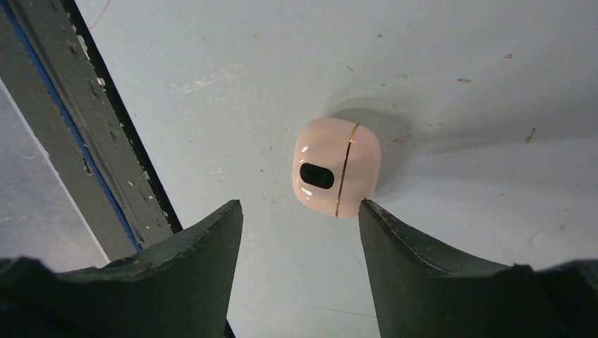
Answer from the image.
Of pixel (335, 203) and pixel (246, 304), pixel (246, 304) is lower.
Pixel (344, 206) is 2.3 centimetres above the tabletop.
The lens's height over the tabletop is 15.3 centimetres.
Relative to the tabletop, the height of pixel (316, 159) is 2.2 centimetres.
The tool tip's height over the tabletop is 3.7 centimetres.
